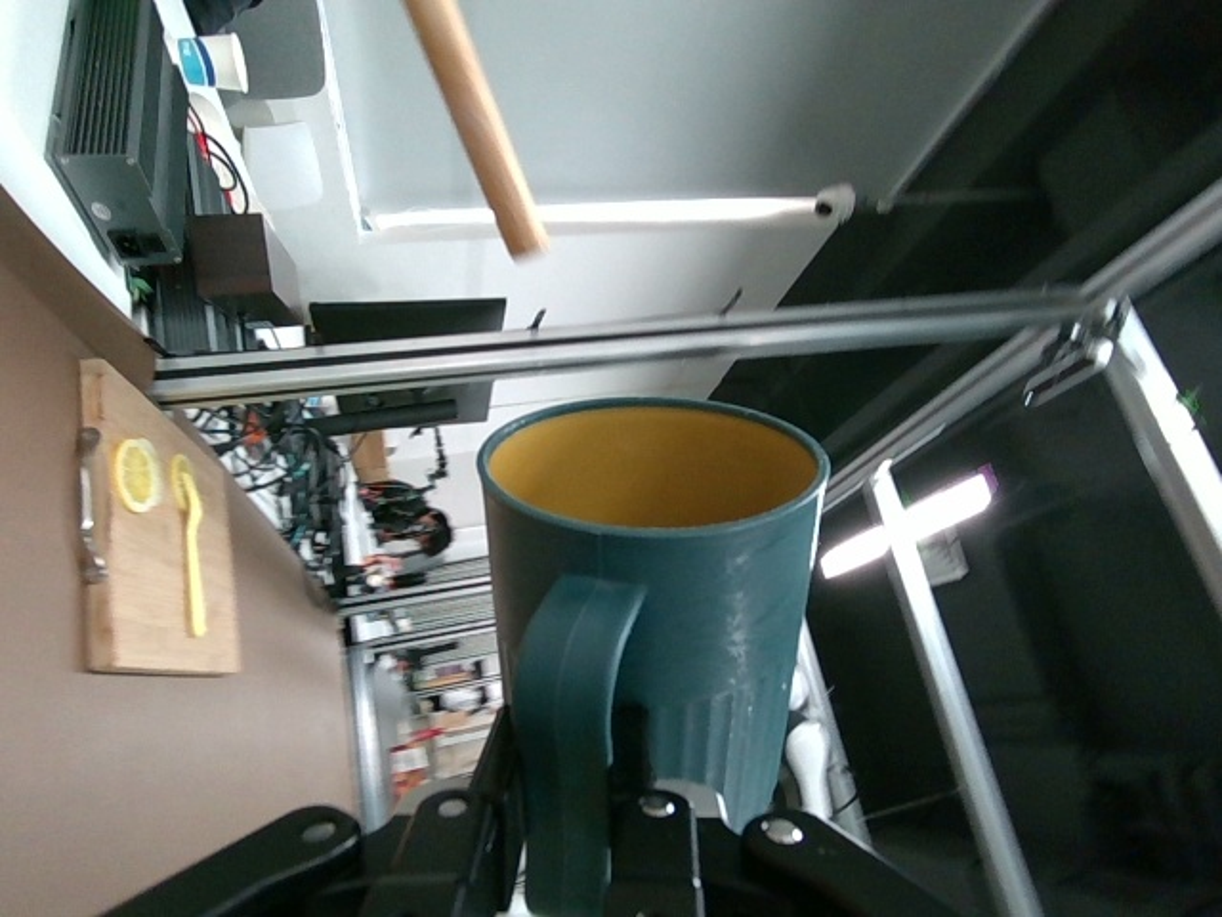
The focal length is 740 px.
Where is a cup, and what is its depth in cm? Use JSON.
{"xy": [625, 602], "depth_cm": 12.7}
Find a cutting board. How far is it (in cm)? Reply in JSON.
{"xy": [138, 631], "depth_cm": 56.7}
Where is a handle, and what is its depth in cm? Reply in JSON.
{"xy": [579, 629], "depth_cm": 12.3}
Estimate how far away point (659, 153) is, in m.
3.222
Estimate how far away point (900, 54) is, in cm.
305.0
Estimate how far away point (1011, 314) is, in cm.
98.2
